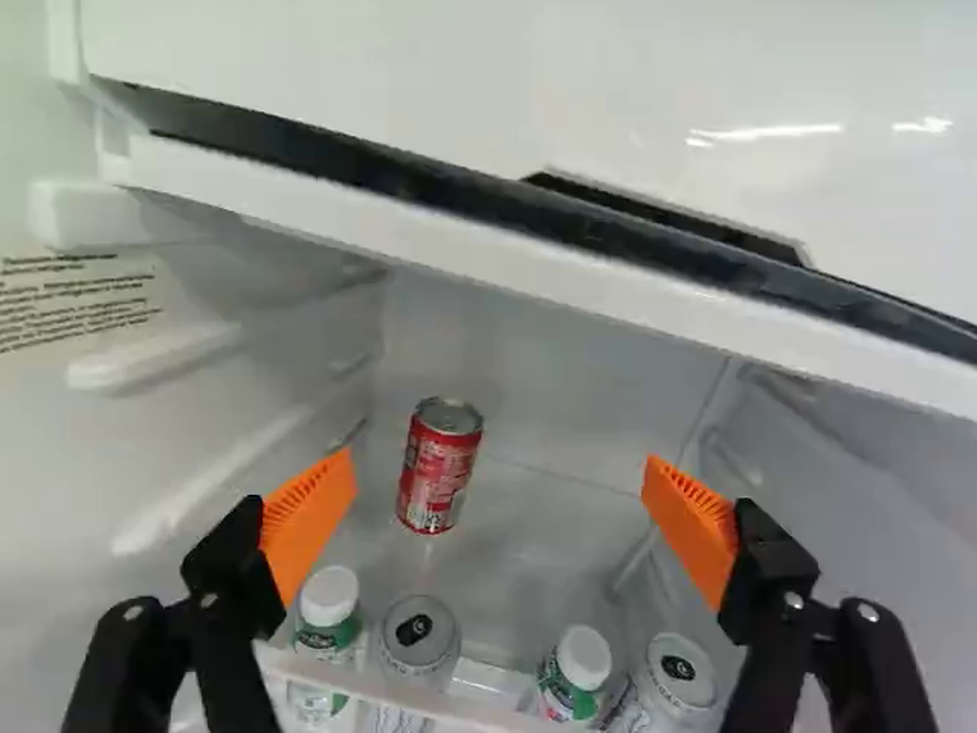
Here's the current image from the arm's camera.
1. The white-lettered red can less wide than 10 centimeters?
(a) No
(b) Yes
(b)
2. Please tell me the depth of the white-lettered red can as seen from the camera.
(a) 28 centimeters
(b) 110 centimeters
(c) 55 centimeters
(a)
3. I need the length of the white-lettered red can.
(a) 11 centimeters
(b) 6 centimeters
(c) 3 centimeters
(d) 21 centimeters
(a)
